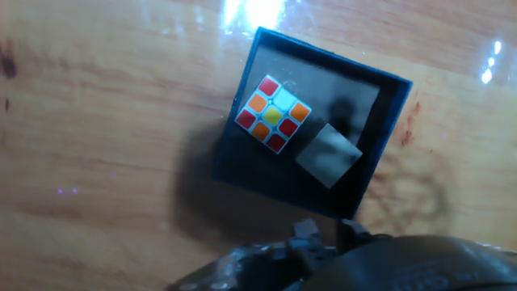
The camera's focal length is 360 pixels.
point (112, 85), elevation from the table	0.0 cm.
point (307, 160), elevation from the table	5.8 cm.
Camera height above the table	40.8 cm.
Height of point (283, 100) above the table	6.3 cm.
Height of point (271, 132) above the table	6.3 cm.
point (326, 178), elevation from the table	5.8 cm.
